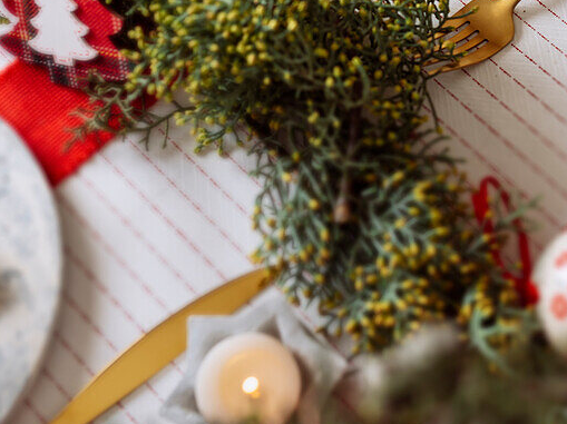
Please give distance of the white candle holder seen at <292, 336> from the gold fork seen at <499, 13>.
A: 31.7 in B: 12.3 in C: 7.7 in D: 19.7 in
C

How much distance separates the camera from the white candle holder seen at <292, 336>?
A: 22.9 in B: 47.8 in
A

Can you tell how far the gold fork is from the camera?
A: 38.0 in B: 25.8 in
B

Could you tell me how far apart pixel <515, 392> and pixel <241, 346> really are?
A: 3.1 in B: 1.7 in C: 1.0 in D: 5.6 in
D

